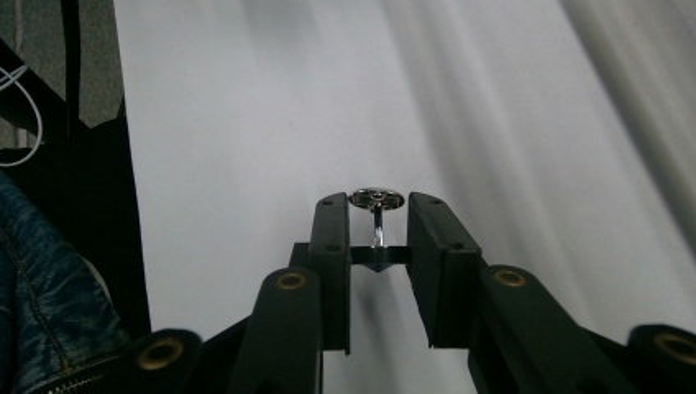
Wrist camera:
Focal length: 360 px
[request] what is distance of pixel x=590, y=128 to the camera
Report lengths in mm.
[reply] 136
[request] What's the depth of pixel x=352, y=189 in this frame in mm?
[reply] 135
[request] If I'm looking through this camera, how far away is the small shiny pin located at x=375, y=197 in mm?
[reply] 94
[request] What distance is pixel x=578, y=100 from the camera at in mm?
[reply] 139
[request] Pixel x=545, y=322 or pixel x=632, y=314, farther from camera?
[reply] pixel x=632, y=314
[request] hey which is further back, pixel x=23, y=155 or pixel x=649, y=225
[reply] pixel x=23, y=155
